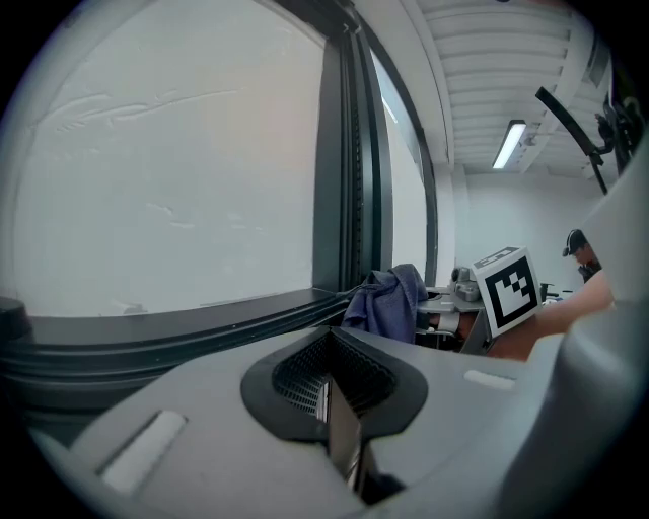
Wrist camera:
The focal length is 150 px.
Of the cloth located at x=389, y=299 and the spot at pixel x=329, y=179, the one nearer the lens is the cloth located at x=389, y=299.
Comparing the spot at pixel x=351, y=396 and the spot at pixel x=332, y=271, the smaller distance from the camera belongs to the spot at pixel x=351, y=396.
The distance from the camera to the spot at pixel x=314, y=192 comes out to 240 millimetres.
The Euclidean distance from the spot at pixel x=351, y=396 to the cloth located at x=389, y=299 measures 104 millimetres.
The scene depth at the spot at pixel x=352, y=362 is 79 millimetres.
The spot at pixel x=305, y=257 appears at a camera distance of 237 millimetres.
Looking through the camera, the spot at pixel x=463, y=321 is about 124 millimetres away.
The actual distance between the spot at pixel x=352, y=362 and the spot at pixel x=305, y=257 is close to 176 millimetres.
